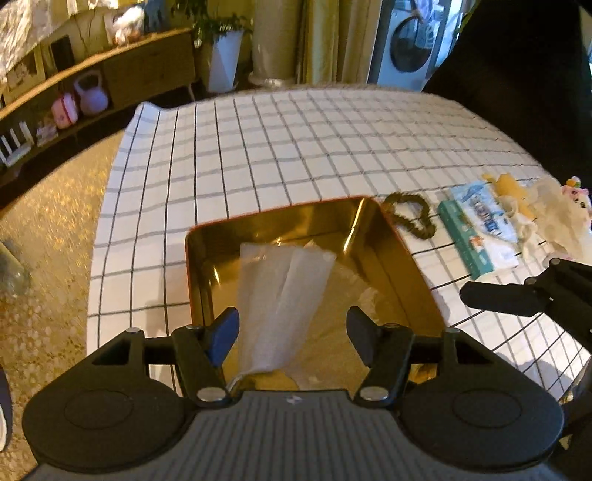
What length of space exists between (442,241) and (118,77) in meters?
1.558

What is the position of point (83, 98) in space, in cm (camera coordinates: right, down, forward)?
(-111.2, -76.2, 96.9)

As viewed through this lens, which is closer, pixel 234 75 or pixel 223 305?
pixel 223 305

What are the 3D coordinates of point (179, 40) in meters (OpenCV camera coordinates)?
(-0.610, -1.063, 1.058)

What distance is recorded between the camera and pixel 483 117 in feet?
1.934

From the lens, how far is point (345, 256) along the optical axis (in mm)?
288

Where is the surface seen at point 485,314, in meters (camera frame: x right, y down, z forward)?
(0.216, 0.080, 0.254)

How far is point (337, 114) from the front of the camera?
0.467 meters

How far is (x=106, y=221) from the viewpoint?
0.293 meters

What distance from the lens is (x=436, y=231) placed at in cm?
31.9

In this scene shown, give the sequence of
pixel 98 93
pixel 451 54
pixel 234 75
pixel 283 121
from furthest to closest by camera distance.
pixel 234 75 → pixel 98 93 → pixel 451 54 → pixel 283 121

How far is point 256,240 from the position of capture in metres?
0.269

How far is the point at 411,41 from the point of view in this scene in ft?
4.612

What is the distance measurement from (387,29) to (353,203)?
1708 millimetres

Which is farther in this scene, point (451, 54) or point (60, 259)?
point (451, 54)

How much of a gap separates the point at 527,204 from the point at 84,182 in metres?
0.762

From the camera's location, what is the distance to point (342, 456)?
0.041m

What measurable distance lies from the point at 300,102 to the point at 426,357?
1.695ft

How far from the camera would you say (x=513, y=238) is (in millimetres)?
293

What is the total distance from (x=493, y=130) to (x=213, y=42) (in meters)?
1.386

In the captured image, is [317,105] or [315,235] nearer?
[315,235]

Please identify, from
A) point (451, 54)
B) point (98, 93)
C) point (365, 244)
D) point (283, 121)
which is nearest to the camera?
point (365, 244)

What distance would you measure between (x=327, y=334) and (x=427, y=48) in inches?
86.70
